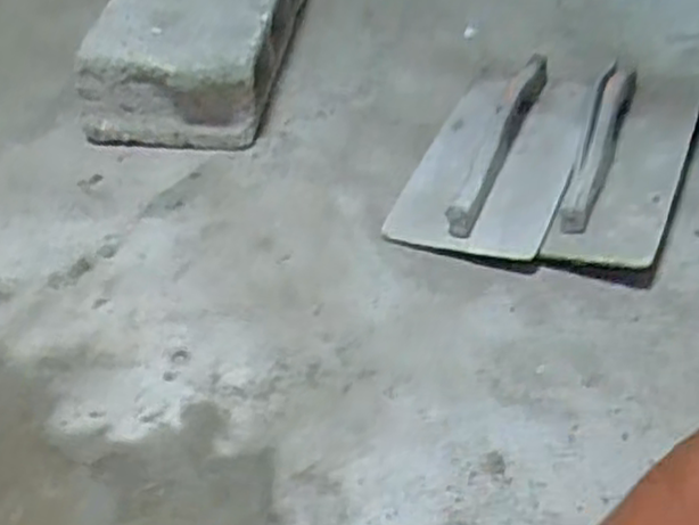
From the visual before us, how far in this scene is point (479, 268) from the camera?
79.8 cm

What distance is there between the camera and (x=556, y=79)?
105.2 centimetres

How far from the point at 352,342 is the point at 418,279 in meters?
0.101

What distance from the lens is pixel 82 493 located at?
0.649 meters

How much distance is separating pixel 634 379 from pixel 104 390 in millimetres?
432

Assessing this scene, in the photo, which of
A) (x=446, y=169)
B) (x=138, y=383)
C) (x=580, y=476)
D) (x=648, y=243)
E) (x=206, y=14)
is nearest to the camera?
(x=580, y=476)

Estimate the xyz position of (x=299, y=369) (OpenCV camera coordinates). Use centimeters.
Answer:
(-4.1, 8.9, 72.8)

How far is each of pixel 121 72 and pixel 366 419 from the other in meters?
0.466

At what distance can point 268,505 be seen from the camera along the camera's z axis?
24.94 inches

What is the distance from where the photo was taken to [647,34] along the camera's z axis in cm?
115.0

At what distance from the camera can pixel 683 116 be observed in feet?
3.140

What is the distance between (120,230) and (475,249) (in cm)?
34.7

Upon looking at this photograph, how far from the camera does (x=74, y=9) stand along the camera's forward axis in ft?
4.131

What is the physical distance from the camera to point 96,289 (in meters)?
0.801

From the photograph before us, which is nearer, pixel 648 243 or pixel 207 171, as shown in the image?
pixel 648 243

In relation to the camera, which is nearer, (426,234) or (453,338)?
(453,338)

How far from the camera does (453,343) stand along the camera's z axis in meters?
0.738

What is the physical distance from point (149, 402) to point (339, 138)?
401 mm

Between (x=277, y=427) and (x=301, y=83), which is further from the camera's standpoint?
(x=301, y=83)

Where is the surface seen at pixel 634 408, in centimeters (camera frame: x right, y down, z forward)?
(22.6, 11.5, 69.6)

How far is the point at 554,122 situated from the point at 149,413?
523 mm

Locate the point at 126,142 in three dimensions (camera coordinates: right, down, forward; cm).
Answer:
(-24.6, -13.2, 95.8)

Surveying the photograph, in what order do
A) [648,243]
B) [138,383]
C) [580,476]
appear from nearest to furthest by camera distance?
[580,476] → [138,383] → [648,243]
